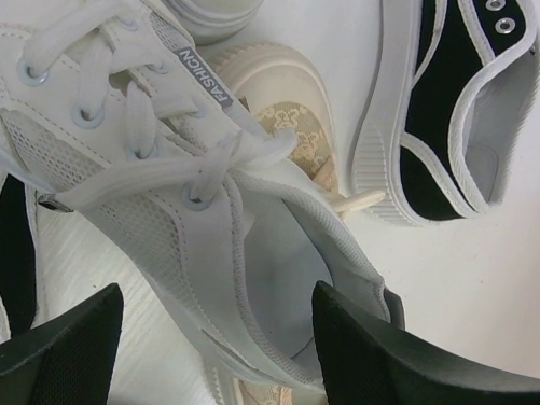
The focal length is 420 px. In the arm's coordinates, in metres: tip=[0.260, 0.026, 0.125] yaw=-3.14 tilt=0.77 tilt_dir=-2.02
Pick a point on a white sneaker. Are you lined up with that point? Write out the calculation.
White sneaker: pixel (72, 79)
Spot straight below the gripper: (213, 290)
Offset right in the picture ≈ -0.043 m
Offset up in the picture ≈ 0.070 m
Picture right, in the arm's axes = (cos(yaw), sin(yaw)) = (cos(-3.14), sin(-3.14)) = (-1.000, -0.002)
Picture up, in the arm's axes = (-sin(yaw), cos(yaw)) = (0.002, -1.000)
Move = offset right × picture right + offset up × picture up = -0.043 × (-1.000, -0.002) + 0.070 × (0.002, -1.000) = (0.043, -0.070) m
Goal = tip + move = (0.260, 0.026) + (0.043, -0.070) = (0.303, -0.044) m
Distance to move = √(0.043² + (-0.070)²) = 0.082 m
Lined up (within 0.02 m)? 0.082 ≥ 0.02, so no
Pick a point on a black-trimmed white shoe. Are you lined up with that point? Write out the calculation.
Black-trimmed white shoe: pixel (460, 60)
Spot straight below the gripper: (213, 290)
Offset right in the picture ≈ 0.158 m
Offset up in the picture ≈ 0.096 m
Picture right, in the arm's axes = (cos(yaw), sin(yaw)) = (cos(-3.14), sin(-3.14)) = (-1.000, -0.002)
Picture up, in the arm's axes = (-sin(yaw), cos(yaw)) = (0.002, -1.000)
Move = offset right × picture right + offset up × picture up = 0.158 × (-1.000, -0.002) + 0.096 × (0.002, -1.000) = (-0.158, -0.096) m
Goal = tip + move = (0.260, 0.026) + (-0.158, -0.096) = (0.102, -0.070) m
Distance to move = √((-0.158)² + (-0.096)²) = 0.185 m
Lined up (within 0.02 m)? 0.185 ≥ 0.02, so no
